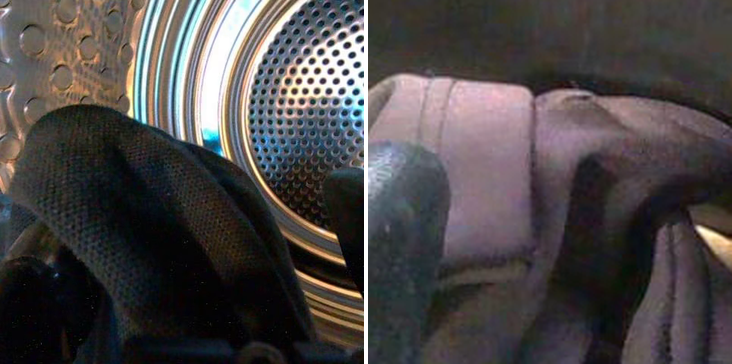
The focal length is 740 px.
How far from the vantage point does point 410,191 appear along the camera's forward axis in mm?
90

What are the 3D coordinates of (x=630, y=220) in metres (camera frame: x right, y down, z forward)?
(0.019, 0.009, 0.177)

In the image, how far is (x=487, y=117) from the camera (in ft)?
0.521

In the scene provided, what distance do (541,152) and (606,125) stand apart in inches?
0.73

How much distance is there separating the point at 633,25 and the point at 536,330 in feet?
0.260

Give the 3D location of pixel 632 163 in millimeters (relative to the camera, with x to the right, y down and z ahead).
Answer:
(19, -5, 173)

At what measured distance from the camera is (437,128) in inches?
6.02

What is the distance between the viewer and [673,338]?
0.462ft

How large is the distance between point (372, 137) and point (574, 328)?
6.0 centimetres

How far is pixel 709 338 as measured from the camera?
14.3cm

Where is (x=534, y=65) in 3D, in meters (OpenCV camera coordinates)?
(-0.004, -0.034, 0.214)

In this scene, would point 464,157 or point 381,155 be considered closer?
point 381,155

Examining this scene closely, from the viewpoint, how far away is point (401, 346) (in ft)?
0.274

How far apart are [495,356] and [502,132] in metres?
0.045

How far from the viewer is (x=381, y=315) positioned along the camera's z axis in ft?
0.253

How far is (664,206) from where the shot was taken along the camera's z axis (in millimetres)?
174

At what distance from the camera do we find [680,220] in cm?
17.3

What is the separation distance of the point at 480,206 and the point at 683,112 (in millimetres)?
60
